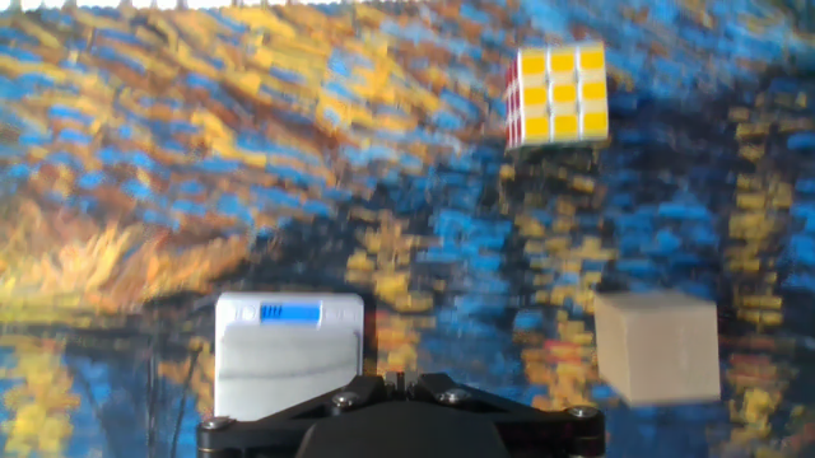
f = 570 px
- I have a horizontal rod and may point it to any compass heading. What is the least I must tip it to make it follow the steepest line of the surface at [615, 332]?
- 89 deg
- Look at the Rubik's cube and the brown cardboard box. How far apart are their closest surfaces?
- 108 millimetres
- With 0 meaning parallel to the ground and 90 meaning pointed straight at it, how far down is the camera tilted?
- 87 deg
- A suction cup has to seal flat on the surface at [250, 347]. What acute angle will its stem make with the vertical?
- 4 deg
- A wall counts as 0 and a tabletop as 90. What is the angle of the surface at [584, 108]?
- 89 deg
